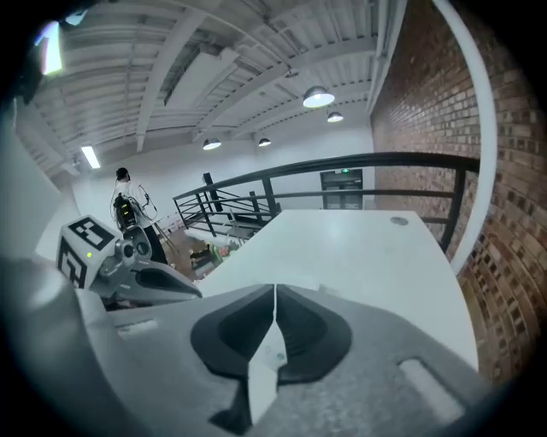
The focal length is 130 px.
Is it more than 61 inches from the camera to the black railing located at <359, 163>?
no
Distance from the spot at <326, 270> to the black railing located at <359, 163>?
70.6 centimeters
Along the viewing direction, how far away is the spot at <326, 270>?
27.2 centimeters
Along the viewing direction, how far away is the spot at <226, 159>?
524.5 centimeters
